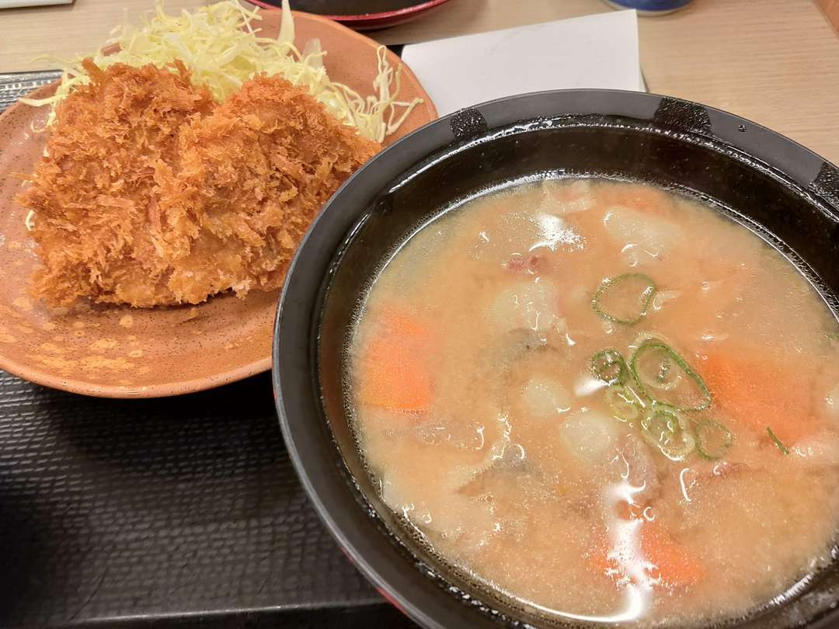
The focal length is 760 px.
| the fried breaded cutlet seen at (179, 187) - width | 8.2 centimetres. |
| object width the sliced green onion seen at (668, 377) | 1.4 centimetres. |
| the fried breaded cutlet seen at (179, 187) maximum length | 12.1 centimetres. |
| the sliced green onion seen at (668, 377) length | 2.4 centimetres. |
